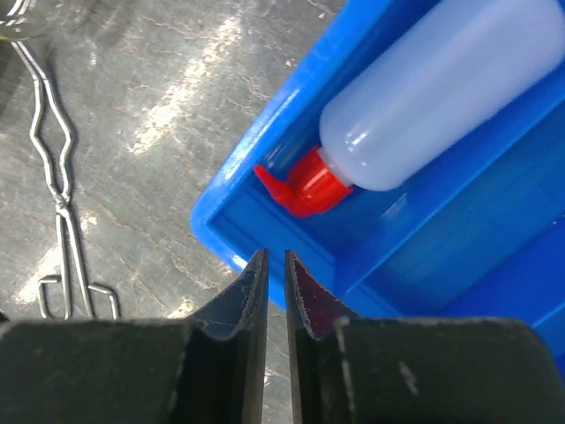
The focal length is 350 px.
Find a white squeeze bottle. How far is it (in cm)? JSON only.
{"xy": [473, 53], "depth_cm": 14.5}
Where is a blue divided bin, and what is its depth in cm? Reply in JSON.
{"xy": [463, 242], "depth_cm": 22.7}
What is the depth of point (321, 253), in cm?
23.5
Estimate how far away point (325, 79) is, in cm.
13.8
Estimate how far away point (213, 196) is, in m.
0.160
